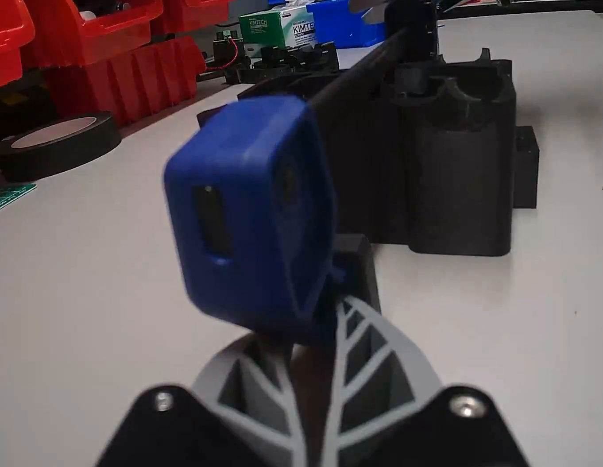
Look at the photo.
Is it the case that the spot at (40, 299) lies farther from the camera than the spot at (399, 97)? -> Yes.
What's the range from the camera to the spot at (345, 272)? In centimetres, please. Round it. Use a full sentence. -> Seen from the camera, the spot at (345, 272) lies at a depth of 12 cm.
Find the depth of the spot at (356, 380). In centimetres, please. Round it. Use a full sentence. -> Judging by eye, the spot at (356, 380) is 9 cm from the camera.
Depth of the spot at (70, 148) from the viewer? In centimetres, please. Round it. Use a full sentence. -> Looking through the camera, the spot at (70, 148) is about 35 cm away.
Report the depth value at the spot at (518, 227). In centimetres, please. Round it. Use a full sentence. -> From the viewpoint of this photo, the spot at (518, 227) is 17 cm away.
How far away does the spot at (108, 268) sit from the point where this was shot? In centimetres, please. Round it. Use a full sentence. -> Looking through the camera, the spot at (108, 268) is about 20 cm away.
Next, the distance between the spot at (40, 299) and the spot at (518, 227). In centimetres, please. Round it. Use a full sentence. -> distance from the spot at (40, 299) to the spot at (518, 227) is roughly 20 cm
